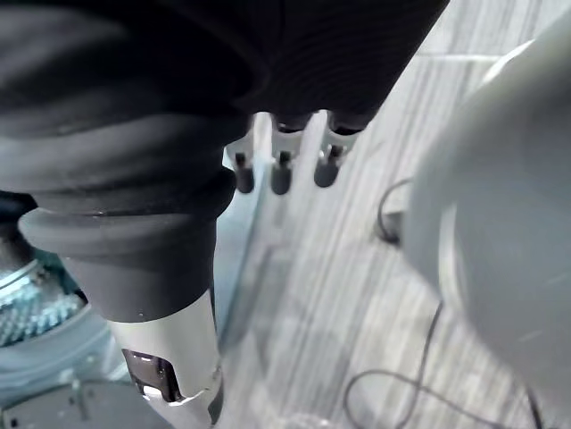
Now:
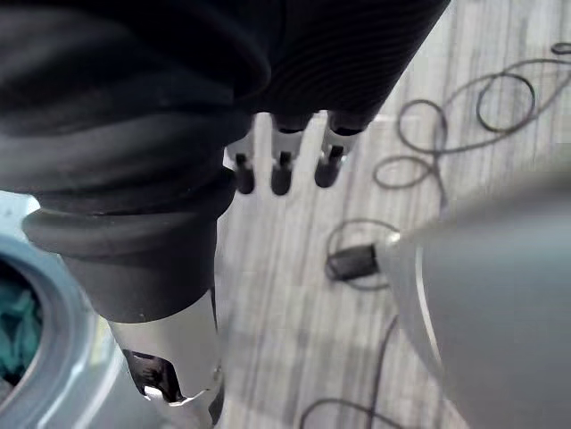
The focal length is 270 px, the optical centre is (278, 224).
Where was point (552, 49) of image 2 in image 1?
out of view
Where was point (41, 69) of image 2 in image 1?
on the gripper
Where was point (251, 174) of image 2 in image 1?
on the gripper
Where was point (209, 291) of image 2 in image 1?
on the gripper
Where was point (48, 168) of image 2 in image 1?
on the gripper
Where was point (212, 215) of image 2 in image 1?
on the gripper
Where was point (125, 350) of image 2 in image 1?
on the gripper
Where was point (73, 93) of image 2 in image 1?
on the gripper
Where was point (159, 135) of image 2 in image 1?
on the gripper
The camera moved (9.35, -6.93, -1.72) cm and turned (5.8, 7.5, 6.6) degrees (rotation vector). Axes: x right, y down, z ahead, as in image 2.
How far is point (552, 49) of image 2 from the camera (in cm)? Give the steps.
In image 1: out of view, so can't triangulate
Depth ≈ 50.9 cm
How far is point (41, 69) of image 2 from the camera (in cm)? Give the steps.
In image 1: it moves with the camera, so can't triangulate
Depth ≈ 3.2 cm
